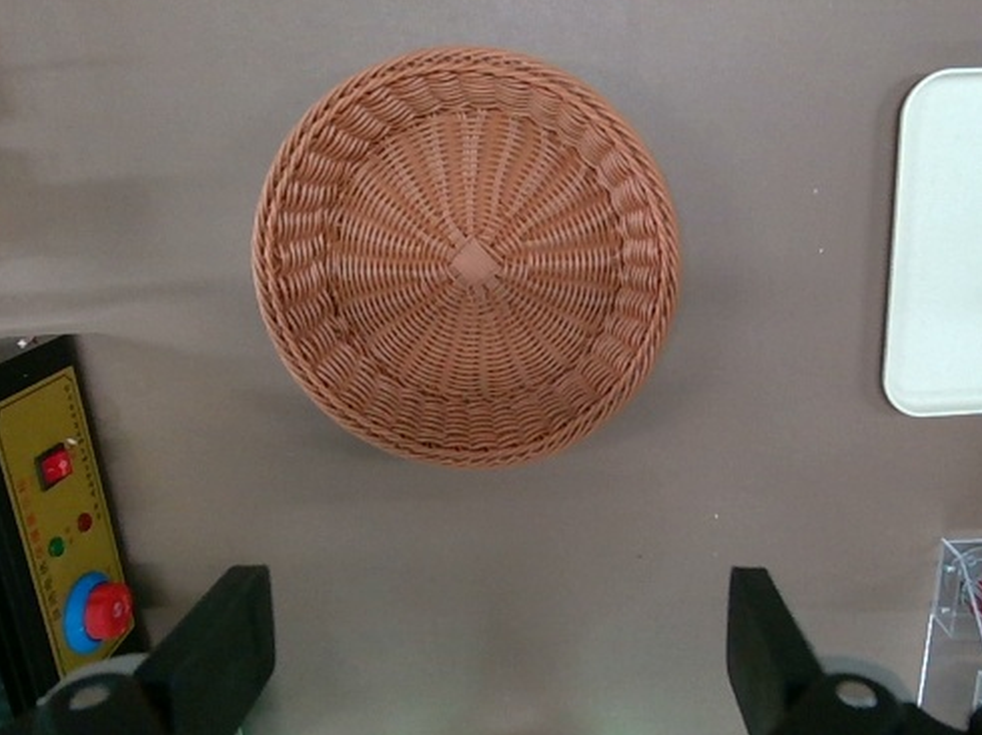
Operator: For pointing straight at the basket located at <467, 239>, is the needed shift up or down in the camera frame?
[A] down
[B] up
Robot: B
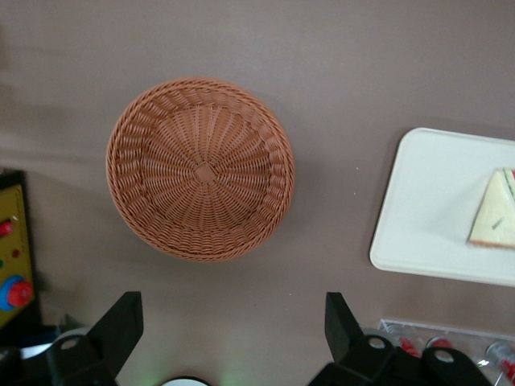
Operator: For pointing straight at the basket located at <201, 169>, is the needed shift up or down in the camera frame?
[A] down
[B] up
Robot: B
